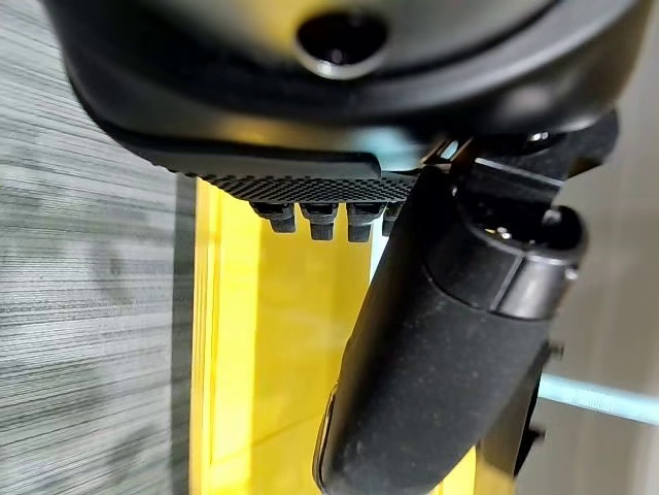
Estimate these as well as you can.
What is the distance between the camera and the spot at (512, 309)? Use inches. Use a full sentence.

From the lens, the spot at (512, 309) is about 2.6 in away.

Tell me how far it is between the spot at (515, 162) and the spot at (512, 309). Use inches. Use a full sentence.

The spot at (515, 162) and the spot at (512, 309) sit about 1.2 in from each other.

What's the depth of the spot at (146, 450) in this frame? Use inches. Use a full sentence.

The spot at (146, 450) has a depth from the camera of 23.7 in.

Report the depth value at the spot at (515, 162). Use inches. Use a full sentence.

The spot at (515, 162) has a depth from the camera of 2.4 in.

Guess how far the spot at (62, 356) is from the lens. Use inches. Use a full sentence.

Along the camera's viewing axis, the spot at (62, 356) is 19.7 in out.

